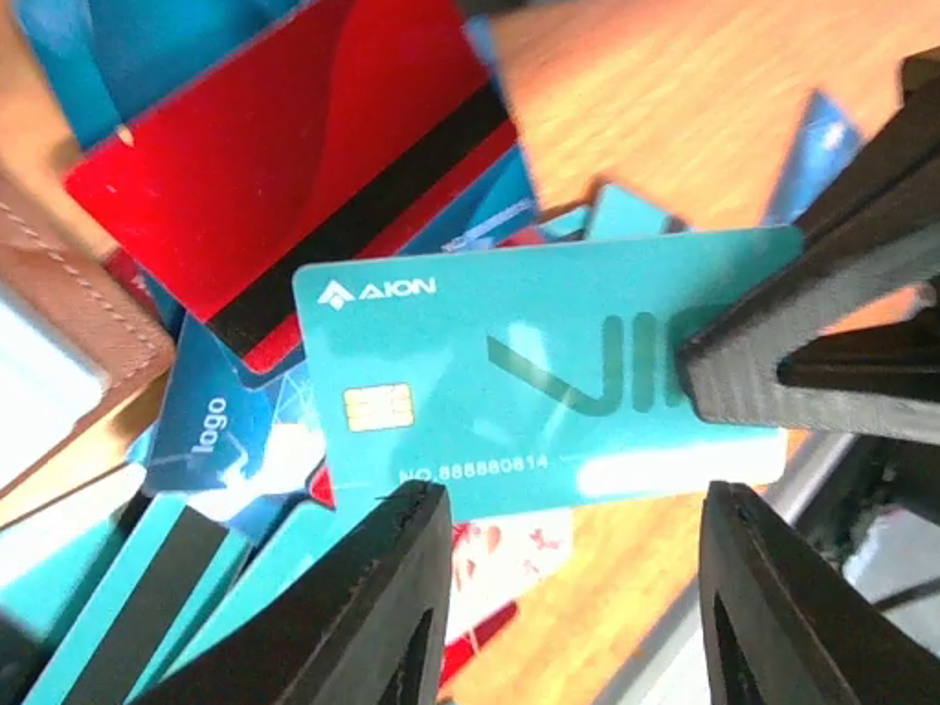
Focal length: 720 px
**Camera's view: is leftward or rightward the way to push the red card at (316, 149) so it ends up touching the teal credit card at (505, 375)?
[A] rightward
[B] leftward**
[A] rightward

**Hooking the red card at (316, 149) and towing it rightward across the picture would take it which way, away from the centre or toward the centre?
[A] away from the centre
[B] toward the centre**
[B] toward the centre

